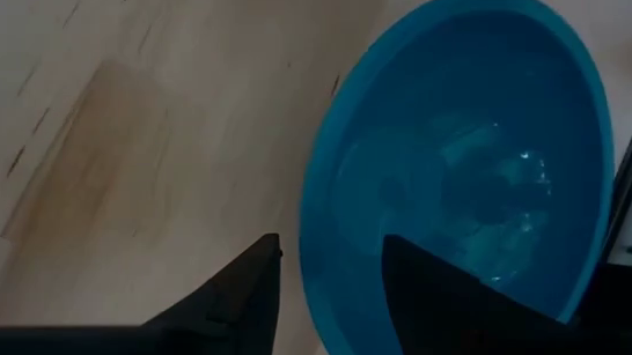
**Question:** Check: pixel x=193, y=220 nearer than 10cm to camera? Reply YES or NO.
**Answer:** NO.

